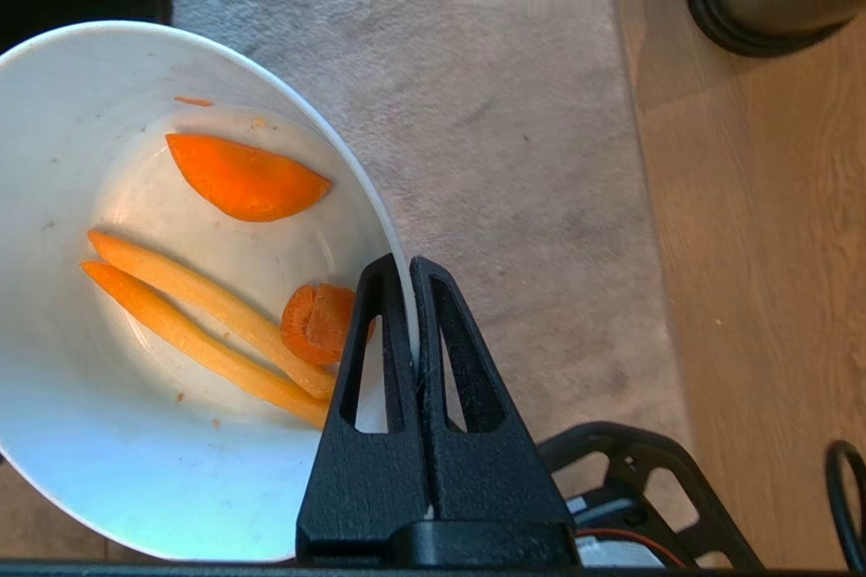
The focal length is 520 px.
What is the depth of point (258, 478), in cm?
14.7
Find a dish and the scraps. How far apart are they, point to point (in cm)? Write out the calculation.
Dish: at (49, 241), depth ≈ 14.4 cm
Scraps: at (241, 181), depth ≈ 13.9 cm
Gap in the image plane ≈ 5.8 cm
Depth gap = 14.4 - 13.9 = 0.5 cm
Straight-line distance = √(gap in the image plane² + depth gap²) = √(5.8² + 0.5²) = 5.8 cm
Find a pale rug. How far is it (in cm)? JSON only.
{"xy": [507, 145], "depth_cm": 71.9}
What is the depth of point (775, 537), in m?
0.810
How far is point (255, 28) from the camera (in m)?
0.713
